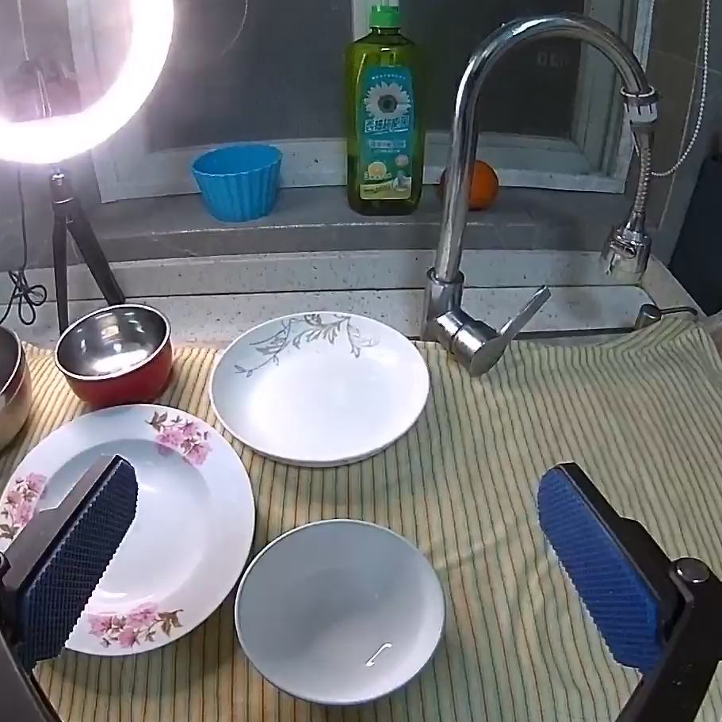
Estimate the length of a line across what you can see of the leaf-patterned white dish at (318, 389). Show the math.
Physical span: about 18.0 cm
Edges: (208, 388), (429, 388)
Span in pixels = 429 - 208 = 221 px
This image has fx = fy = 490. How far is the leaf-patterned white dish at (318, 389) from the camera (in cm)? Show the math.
Distance from the camera = focal length * physical span / span in pixels = 490 * 18.0 / 221 = 39.9 cm
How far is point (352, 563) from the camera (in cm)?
26.2
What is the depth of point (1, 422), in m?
0.332
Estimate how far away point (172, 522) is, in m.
0.318
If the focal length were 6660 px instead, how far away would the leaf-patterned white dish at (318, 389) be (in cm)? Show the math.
Distance from the camera = focal length * physical span / span in pixels = 6660 * 18.0 / 221 = 542.4 cm
